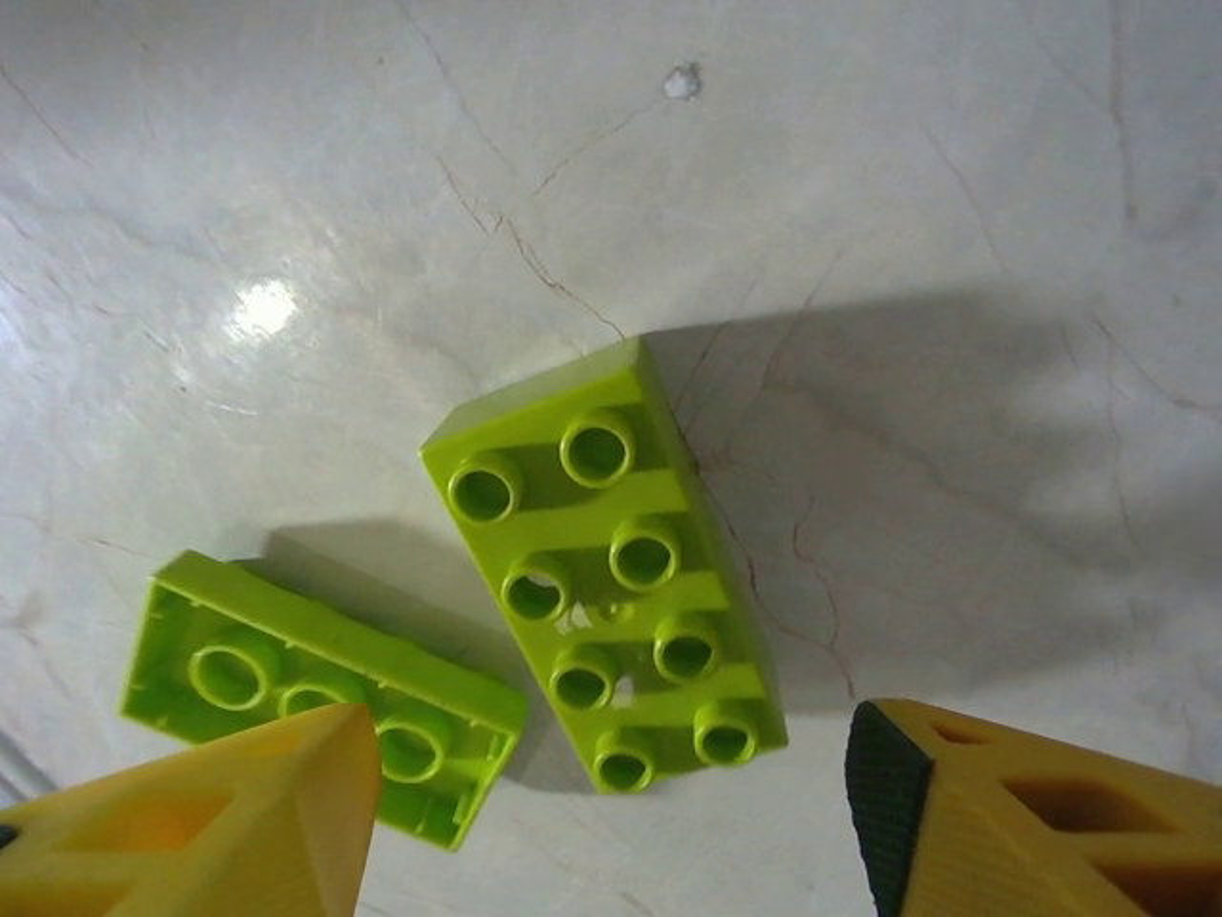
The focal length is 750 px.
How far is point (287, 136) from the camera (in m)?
0.105
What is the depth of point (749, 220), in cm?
10.4
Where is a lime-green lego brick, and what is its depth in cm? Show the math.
Location: (235, 654)
Edge pixels: (143, 624), (499, 772)
Size in the image = √((499 - 143)² + (772 - 624)²) = 386 px
Physical size ≈ 6.4 cm
Distance = focal length · physical size / size in the image = 750 · 6.4 / 386 = 12.4 cm
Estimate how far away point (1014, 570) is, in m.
0.120
